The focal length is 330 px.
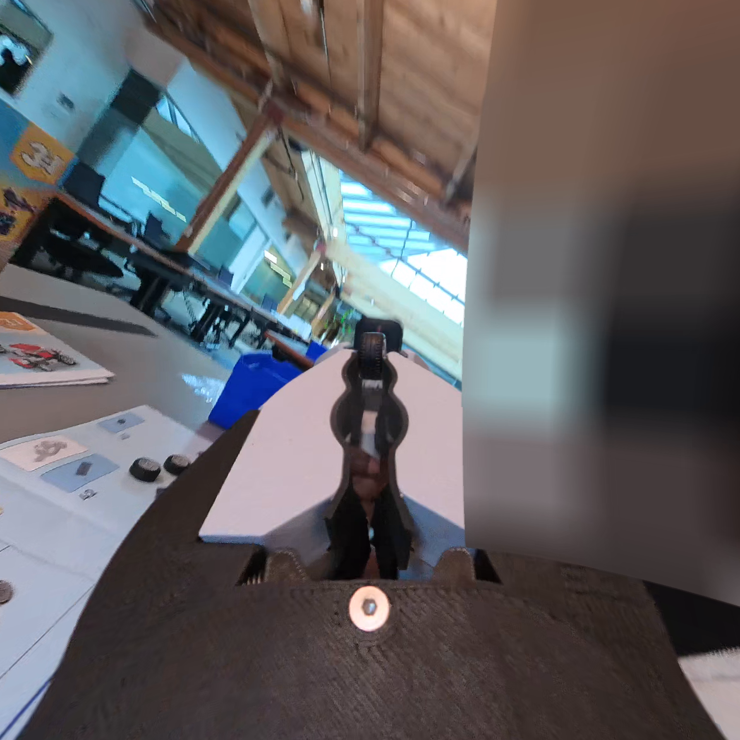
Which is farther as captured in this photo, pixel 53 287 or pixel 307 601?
pixel 53 287

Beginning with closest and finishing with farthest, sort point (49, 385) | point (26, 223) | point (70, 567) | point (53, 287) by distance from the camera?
point (70, 567)
point (49, 385)
point (26, 223)
point (53, 287)

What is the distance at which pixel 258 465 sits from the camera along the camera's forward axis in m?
0.077

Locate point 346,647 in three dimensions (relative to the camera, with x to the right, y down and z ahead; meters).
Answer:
(-0.003, 0.038, 0.044)

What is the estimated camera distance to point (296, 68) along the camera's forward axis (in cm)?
395.5

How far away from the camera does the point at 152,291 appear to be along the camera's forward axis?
301.9 centimetres

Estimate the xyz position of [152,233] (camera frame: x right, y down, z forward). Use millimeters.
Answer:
(-2358, -1466, 3669)

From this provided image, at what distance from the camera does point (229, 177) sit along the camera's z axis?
4.293m

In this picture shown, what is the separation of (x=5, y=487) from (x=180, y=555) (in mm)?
221

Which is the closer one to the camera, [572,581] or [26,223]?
[572,581]

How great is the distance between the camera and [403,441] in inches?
3.28

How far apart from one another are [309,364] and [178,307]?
371.7 cm

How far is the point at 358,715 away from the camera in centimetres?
3.9

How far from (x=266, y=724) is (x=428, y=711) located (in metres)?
0.019

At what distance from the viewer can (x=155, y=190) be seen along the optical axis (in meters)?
4.845

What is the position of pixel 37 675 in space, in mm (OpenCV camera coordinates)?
(-130, 120, 127)

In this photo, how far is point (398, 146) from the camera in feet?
13.534

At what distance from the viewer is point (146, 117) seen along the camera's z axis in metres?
4.394

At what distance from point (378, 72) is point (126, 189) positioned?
3.655 meters

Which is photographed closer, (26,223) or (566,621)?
(566,621)

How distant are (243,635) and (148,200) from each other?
6233 millimetres

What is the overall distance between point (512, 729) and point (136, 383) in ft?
1.613

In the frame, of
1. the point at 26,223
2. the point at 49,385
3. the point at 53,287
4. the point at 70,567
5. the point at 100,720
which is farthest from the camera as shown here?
the point at 53,287
